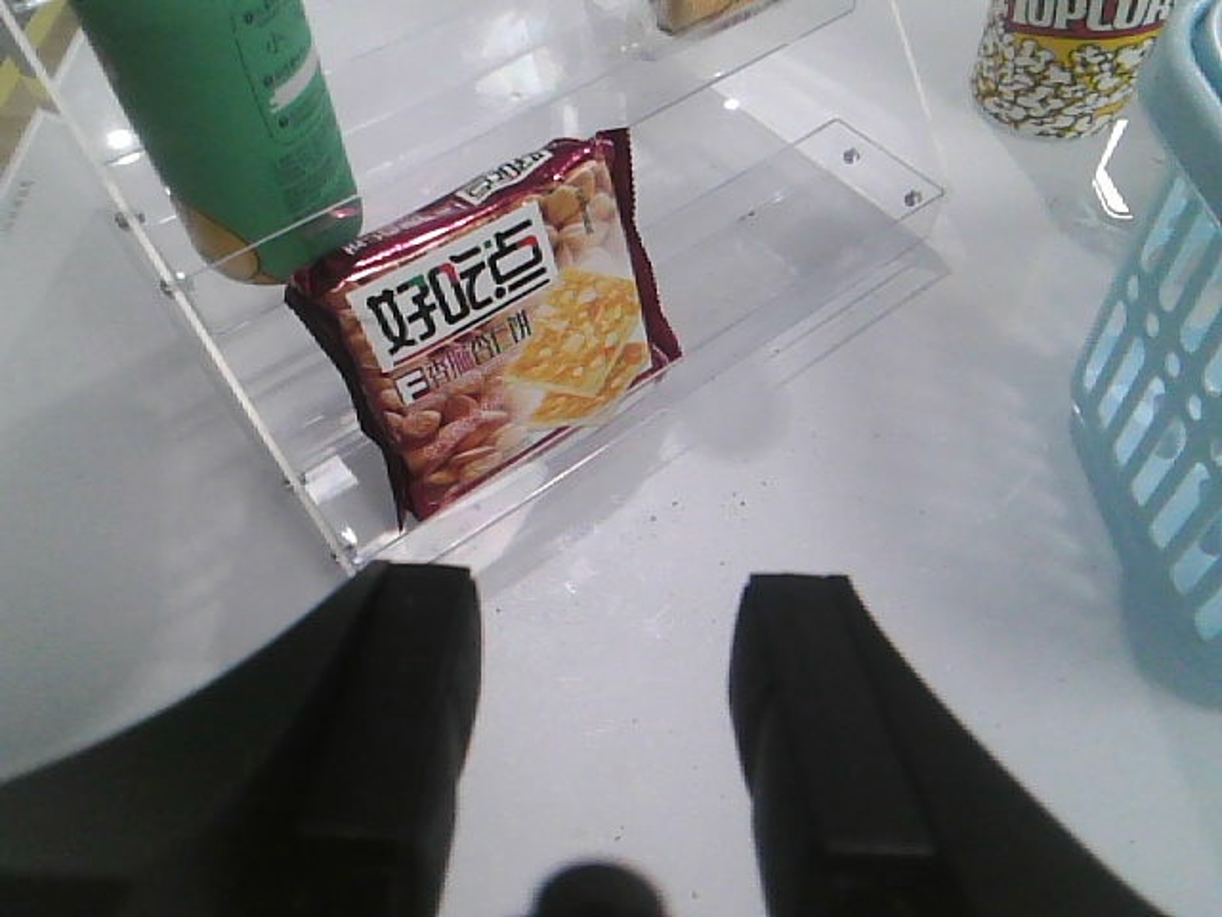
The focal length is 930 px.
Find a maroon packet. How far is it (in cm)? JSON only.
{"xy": [489, 325], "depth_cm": 36.4}
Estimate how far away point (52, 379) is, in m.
0.47
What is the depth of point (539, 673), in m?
0.37
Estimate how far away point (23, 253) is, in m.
0.52
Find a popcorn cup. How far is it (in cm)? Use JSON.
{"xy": [1058, 62], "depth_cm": 51.0}
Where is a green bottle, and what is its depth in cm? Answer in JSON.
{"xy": [218, 85], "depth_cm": 29.3}
